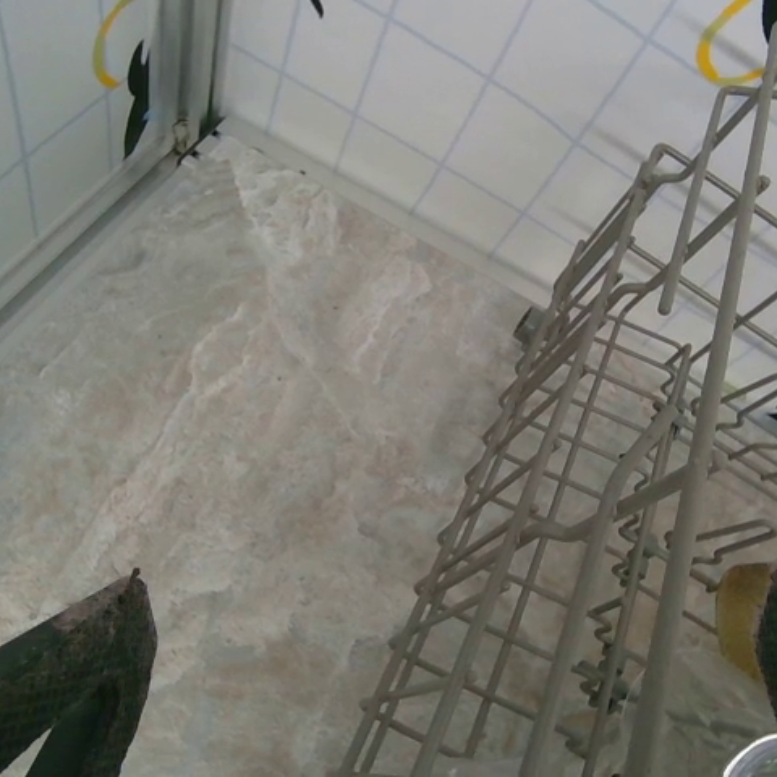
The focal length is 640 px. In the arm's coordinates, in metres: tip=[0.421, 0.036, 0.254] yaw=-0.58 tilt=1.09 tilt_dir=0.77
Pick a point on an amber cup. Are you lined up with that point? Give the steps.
Amber cup: pixel (742, 620)
Where the gripper would land if lowered vertically: (249, 730)
Error right in the image ~ 0.236 m
Error up in the image ~ 0.053 m
Image right, in the arm's axes = (cos(yaw), sin(yaw)) = (cos(-0.58), sin(-0.58)) = (0.836, -0.548)
Image up, in the arm's axes = (-sin(yaw), cos(yaw)) = (0.548, 0.836)
Move = error right * image right + error up * image up = 0.236 * (0.836, -0.548) + 0.053 * (0.548, 0.836) = (0.226, -0.085) m
Target = tip + move = (0.421, 0.036) + (0.226, -0.085) = (0.647, -0.049) m
Length of the move = sqrt(0.226**2 + (-0.085)**2) = 0.241 m
Lined up (within 0.02 m)? 0.241 >= 0.02, so no
